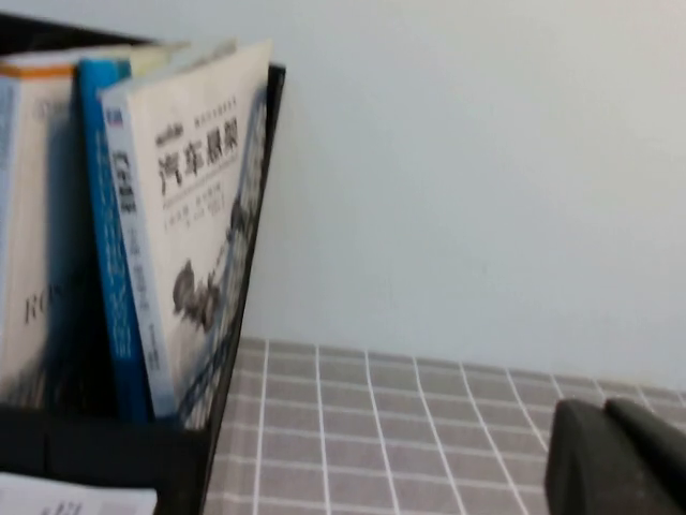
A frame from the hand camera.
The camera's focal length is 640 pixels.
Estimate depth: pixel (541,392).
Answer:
64.1 cm
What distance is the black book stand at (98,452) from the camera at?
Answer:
34.2 cm
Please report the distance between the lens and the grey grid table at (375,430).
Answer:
52.8 cm
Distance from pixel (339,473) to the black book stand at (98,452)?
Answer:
18.7 cm
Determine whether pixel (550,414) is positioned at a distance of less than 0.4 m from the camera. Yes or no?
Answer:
No
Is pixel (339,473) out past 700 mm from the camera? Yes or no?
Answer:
No
